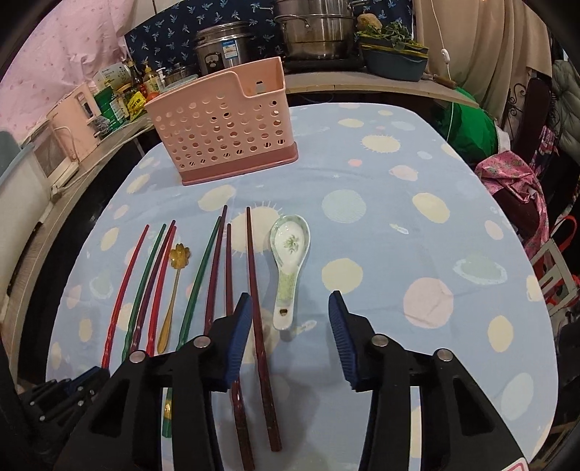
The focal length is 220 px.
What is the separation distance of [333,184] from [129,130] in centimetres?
61.0

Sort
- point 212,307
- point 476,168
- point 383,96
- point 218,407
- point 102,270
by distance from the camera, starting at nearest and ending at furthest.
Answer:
point 218,407, point 212,307, point 102,270, point 383,96, point 476,168

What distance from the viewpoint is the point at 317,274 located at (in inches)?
7.55

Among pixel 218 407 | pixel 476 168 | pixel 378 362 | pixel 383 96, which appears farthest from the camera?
pixel 476 168

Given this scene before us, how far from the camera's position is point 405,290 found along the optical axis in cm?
16.8

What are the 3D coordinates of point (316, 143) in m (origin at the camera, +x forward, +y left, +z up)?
(0.324, -0.038, 0.156)

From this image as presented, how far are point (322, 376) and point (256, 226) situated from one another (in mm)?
159

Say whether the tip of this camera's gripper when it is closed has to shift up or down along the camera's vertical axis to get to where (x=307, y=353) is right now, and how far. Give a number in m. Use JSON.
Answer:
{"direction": "down", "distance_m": 0.046}

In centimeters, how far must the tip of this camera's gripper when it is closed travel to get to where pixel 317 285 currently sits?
6.0

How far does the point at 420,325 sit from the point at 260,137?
10.81 inches

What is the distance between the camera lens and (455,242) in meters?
0.185

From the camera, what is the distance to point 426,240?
192 millimetres

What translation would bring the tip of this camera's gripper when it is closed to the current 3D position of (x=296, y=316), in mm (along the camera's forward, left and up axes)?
(43, -3, -22)

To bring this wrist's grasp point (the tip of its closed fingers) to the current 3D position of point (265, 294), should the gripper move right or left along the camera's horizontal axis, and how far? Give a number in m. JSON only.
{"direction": "left", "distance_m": 0.024}

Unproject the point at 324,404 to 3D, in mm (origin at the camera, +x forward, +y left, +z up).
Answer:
(128, -23, -113)

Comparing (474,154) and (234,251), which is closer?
(234,251)

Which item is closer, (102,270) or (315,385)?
(315,385)

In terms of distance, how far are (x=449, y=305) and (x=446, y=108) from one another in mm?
827

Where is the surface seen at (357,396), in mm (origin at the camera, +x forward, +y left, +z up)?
(127, -47, -108)

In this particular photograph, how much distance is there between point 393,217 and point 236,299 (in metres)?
0.173

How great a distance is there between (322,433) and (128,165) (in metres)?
0.786

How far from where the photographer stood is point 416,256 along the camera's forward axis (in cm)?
18.4

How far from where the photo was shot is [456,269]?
168 mm

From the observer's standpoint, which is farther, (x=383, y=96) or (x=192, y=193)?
(x=383, y=96)

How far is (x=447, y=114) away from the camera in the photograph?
0.588 meters

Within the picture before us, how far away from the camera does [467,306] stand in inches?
5.74

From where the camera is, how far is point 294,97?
1.688ft
